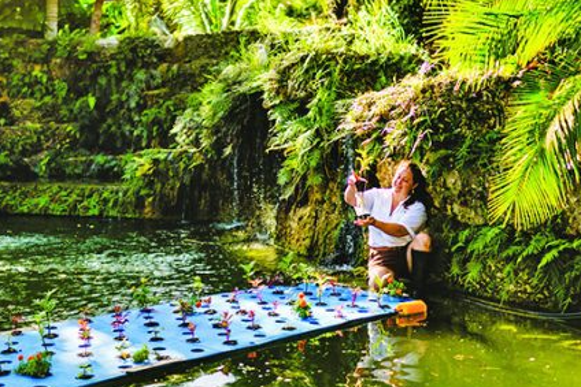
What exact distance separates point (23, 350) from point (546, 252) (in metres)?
4.73

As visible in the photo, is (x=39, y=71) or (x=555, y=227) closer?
(x=555, y=227)

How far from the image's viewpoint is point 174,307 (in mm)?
7280

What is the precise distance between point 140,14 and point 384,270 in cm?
1922

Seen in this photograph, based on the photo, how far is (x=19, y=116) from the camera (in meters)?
20.7

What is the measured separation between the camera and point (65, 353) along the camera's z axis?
5720mm

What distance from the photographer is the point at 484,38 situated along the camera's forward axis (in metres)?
6.16

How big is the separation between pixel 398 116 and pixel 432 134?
517 millimetres

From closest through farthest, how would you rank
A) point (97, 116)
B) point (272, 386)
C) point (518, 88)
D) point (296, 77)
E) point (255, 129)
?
1. point (272, 386)
2. point (518, 88)
3. point (296, 77)
4. point (255, 129)
5. point (97, 116)

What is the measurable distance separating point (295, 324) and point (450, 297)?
6.79 ft

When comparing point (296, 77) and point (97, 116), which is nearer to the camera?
point (296, 77)

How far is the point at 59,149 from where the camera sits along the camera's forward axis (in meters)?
19.9

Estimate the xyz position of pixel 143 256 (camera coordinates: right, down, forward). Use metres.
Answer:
(-2.07, 0.88, 10.89)

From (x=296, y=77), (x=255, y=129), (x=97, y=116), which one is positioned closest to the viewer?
(x=296, y=77)

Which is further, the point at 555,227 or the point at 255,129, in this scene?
the point at 255,129

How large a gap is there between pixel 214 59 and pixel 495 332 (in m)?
13.9

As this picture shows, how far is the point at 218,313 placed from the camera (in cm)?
702

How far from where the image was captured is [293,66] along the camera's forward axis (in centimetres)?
1082

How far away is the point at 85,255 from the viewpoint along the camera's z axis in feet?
36.3

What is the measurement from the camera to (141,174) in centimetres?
1635

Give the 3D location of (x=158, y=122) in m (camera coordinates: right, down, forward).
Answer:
(-3.34, -1.80, 19.51)

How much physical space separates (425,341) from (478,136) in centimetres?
266

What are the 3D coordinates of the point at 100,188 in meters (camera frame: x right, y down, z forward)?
(-4.20, -0.12, 17.11)
